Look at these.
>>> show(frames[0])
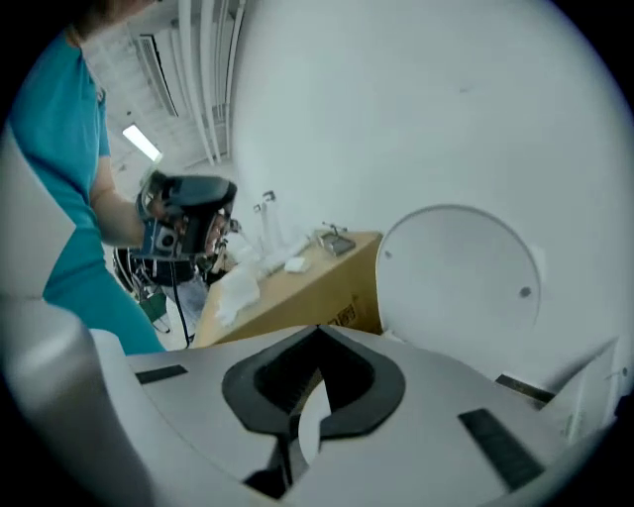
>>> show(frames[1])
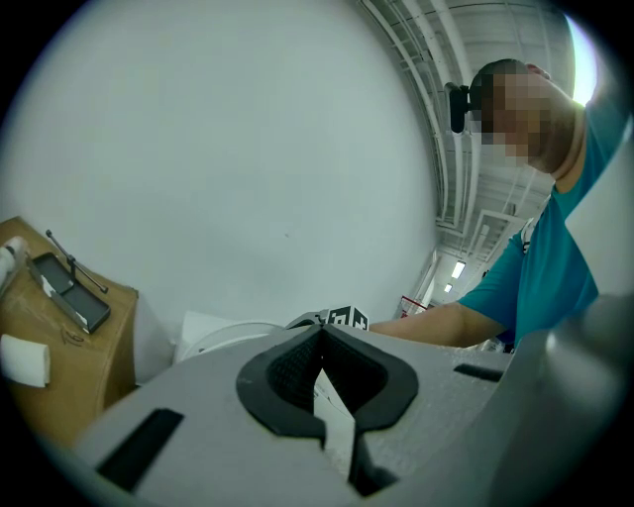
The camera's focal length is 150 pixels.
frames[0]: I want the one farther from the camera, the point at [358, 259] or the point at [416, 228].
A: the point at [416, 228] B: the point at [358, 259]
B
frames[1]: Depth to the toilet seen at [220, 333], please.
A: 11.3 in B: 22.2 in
A
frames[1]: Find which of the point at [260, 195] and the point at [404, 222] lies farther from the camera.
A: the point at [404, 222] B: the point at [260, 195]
A
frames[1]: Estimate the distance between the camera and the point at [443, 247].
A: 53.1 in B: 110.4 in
B
